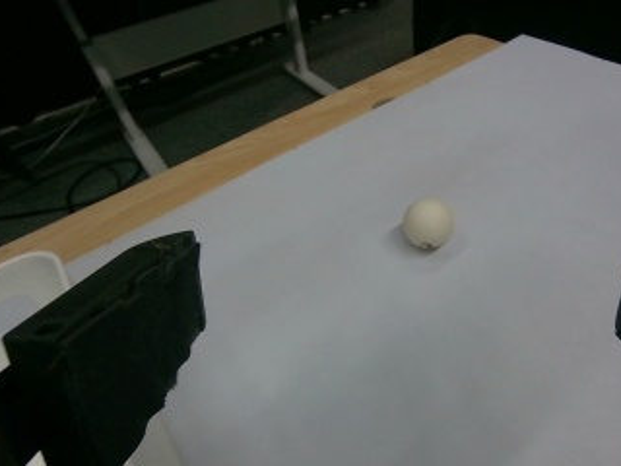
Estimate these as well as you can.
The width of the ball is thirty-nine millimetres.
The ball is at a depth of three hundred twenty-three millimetres.
